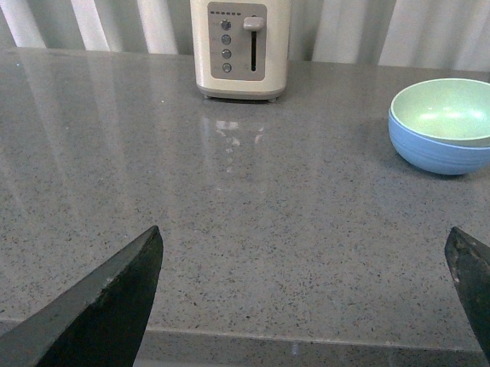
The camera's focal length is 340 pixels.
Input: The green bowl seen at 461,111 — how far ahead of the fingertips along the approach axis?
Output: 33.6 centimetres in the pointing direction.
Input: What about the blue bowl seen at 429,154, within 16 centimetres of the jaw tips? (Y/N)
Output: N.
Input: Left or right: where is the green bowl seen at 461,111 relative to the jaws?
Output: Right, no doubt.
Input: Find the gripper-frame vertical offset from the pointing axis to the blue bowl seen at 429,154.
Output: Move the gripper 10.4 centimetres down.
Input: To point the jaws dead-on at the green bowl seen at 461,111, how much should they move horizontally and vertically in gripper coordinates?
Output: It's 24.0 centimetres right and 8.6 centimetres down.
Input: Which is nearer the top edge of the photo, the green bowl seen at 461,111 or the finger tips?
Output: The green bowl seen at 461,111 is nearer the top of the photo than the finger tips.
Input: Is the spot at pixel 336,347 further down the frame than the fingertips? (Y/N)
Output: Y.
